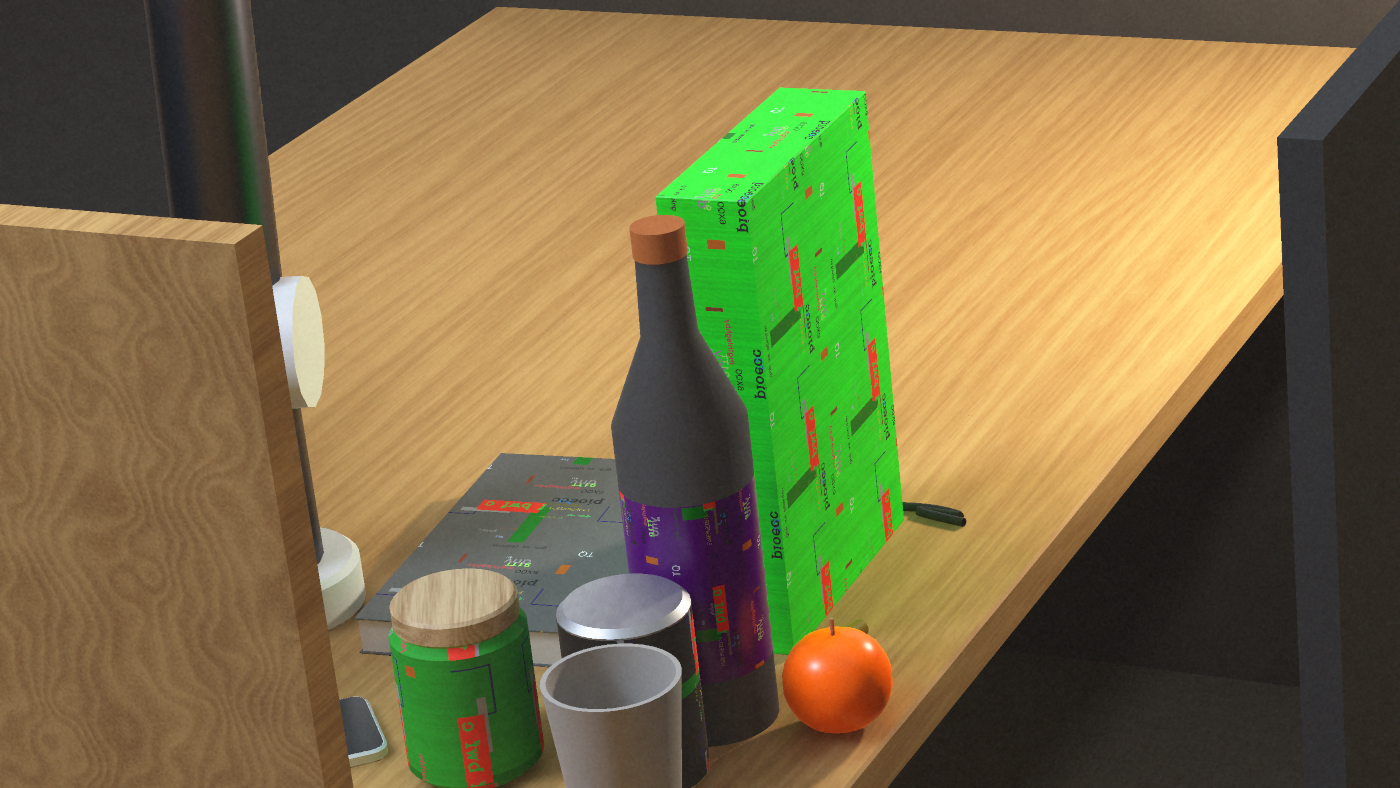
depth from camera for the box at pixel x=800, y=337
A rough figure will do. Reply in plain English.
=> It's 2.1 metres away.
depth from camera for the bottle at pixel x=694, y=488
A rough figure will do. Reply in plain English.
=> It's 2.0 metres away.
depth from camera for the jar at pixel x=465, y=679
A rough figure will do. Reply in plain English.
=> It's 2.0 metres away.
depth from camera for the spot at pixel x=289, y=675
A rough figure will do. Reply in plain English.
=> It's 1.4 metres away.
